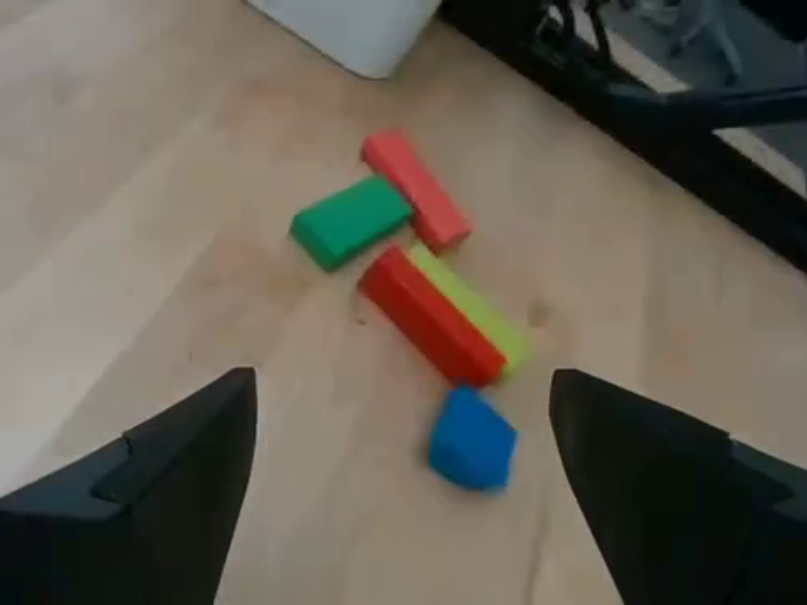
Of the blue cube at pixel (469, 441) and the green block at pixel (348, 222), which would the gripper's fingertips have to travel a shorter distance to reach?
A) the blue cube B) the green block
A)
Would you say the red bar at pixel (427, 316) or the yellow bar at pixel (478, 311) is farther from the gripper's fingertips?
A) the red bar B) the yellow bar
B)
